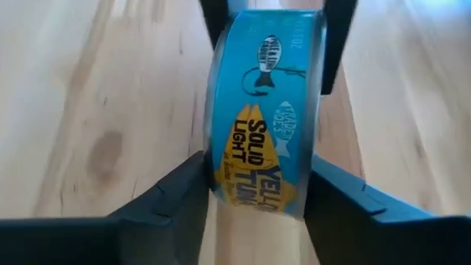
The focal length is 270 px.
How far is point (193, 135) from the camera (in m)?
0.166
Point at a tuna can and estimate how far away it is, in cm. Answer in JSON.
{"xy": [264, 81], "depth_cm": 8.2}
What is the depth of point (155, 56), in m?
0.191
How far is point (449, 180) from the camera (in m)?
0.168
